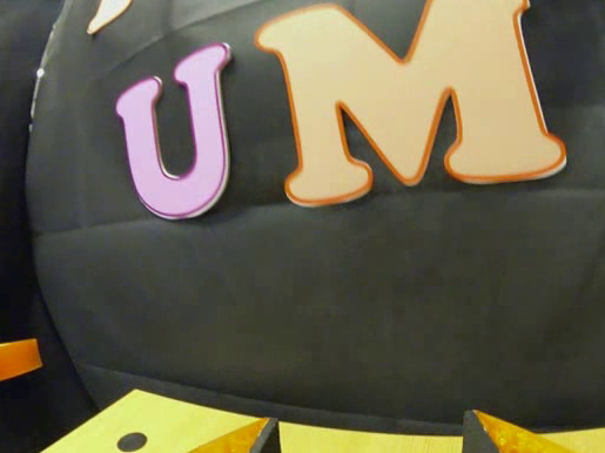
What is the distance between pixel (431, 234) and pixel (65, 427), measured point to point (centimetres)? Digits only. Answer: 111.4
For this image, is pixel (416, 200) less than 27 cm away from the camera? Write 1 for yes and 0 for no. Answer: 0
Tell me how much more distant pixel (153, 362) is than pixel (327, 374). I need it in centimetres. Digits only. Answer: 18.1
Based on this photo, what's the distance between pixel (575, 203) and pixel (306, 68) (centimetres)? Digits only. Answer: 38.1
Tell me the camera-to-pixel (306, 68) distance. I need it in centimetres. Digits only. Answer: 48.2
